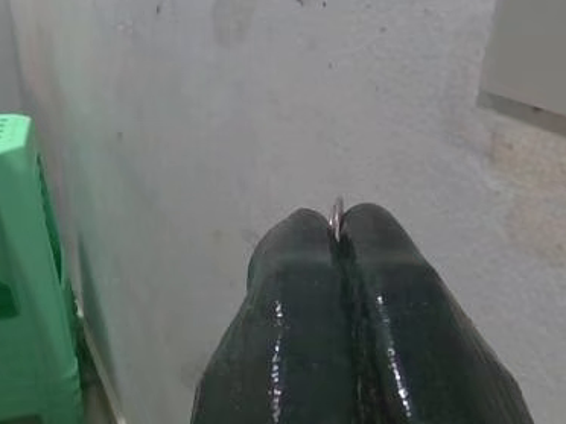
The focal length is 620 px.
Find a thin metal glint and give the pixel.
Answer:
(338, 212)

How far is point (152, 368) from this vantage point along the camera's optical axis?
806mm

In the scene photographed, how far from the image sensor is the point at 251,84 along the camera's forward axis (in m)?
0.416

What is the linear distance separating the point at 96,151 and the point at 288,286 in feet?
2.907

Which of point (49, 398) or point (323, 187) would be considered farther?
point (49, 398)

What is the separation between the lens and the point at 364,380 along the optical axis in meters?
0.065

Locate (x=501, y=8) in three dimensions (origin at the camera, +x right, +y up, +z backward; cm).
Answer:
(7.7, 7.2, -21.7)

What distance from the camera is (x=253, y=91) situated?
0.415 meters

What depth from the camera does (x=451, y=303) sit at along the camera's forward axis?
7.3cm

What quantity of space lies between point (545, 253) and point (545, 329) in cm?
2.9

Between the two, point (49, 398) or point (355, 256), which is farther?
point (49, 398)

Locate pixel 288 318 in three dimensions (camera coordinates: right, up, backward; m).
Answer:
(0.001, -0.011, -0.067)

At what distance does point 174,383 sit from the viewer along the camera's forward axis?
72.8 centimetres

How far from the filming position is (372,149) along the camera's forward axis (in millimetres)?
303

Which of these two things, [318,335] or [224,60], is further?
[224,60]

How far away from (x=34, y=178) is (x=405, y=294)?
3.216 feet

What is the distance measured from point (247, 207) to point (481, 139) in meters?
0.240

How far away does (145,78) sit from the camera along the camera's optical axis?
65.0 cm
